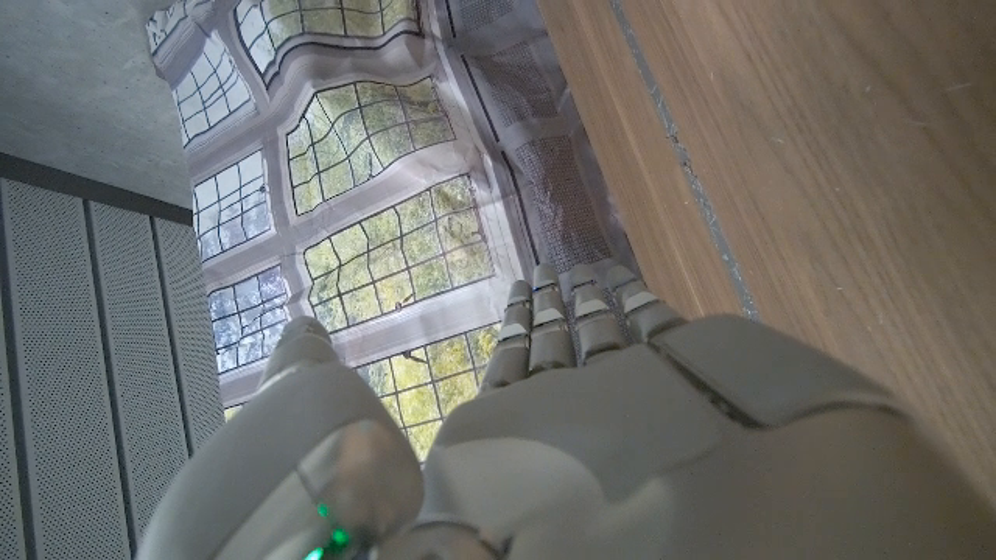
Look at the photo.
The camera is 15 cm above the tabletop.
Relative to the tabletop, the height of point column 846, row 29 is 0 cm.
